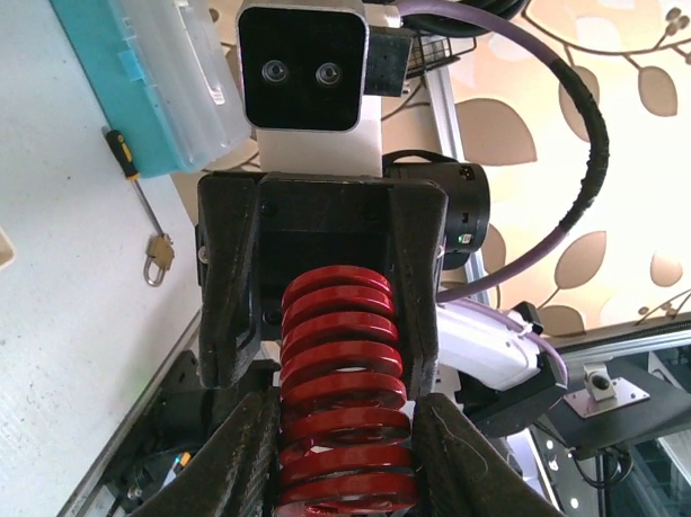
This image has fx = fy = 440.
the coils at (345,372) camera range: 9 centimeters.
viewer distance to the point at (661,480): 268 centimeters.
point-to-point distance the point at (661,480)–the coils at (345,372): 353 centimeters.
further back: the point at (300,393) or the point at (151,370): The point at (151,370).
camera range to the point at (46,488): 36 centimeters.
the point at (151,370) ↔ the point at (658,80) distance: 76 centimeters.
the point at (658,80) vs the point at (537,296) closest: The point at (658,80).
